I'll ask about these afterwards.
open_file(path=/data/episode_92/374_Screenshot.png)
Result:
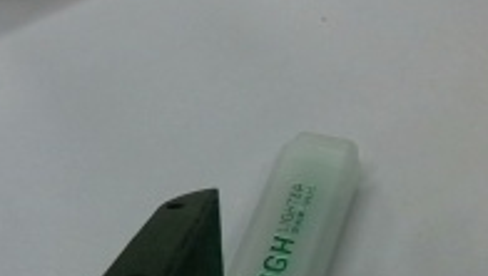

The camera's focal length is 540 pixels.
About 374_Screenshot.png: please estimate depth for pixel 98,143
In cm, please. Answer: 20.0 cm
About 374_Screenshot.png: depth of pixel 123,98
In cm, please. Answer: 21.4 cm
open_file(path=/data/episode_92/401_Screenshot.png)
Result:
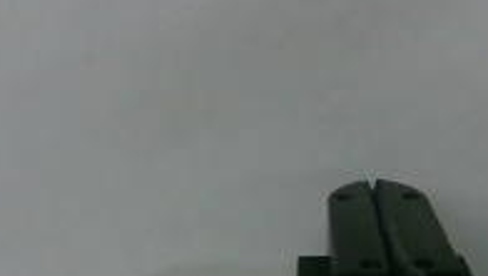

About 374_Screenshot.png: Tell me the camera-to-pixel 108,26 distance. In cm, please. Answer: 24.6 cm
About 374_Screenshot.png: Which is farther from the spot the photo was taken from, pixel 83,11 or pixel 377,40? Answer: Pixel 83,11
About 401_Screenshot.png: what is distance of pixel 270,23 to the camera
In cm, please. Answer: 12.6 cm
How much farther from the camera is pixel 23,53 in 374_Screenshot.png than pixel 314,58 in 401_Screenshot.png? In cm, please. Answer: 12.2 cm
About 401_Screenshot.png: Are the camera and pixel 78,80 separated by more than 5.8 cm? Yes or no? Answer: Yes
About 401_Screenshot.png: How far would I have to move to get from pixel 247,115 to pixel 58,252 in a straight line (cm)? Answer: 5.9 cm
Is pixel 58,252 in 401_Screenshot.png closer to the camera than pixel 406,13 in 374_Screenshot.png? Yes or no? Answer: Yes
